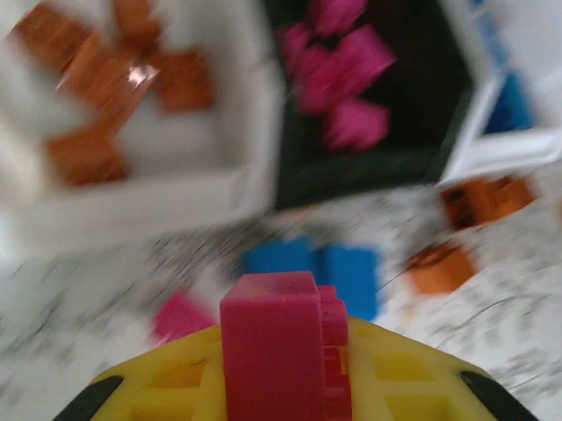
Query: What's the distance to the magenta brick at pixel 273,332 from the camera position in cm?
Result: 6.2 centimeters
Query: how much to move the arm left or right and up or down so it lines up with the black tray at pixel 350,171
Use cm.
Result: Right: 3.4 centimeters; up: 0.9 centimeters
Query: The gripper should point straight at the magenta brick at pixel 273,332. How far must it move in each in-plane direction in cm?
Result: Left: 0.4 centimeters; up: 2.5 centimeters
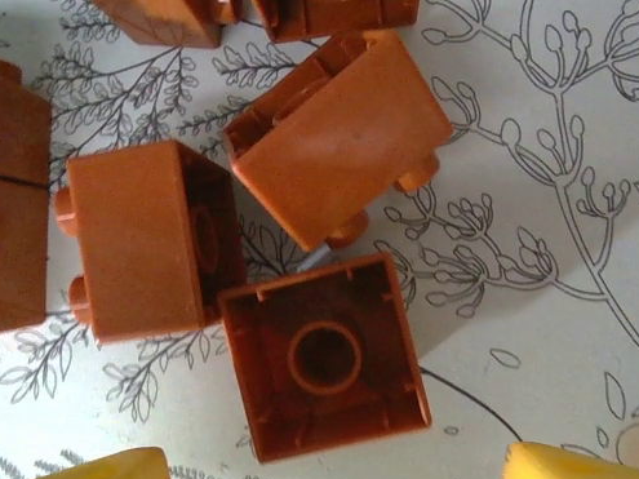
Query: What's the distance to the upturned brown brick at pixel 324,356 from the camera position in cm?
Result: 9.8 centimeters
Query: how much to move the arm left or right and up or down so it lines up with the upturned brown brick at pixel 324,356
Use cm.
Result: Left: 0.2 centimeters; up: 1.6 centimeters
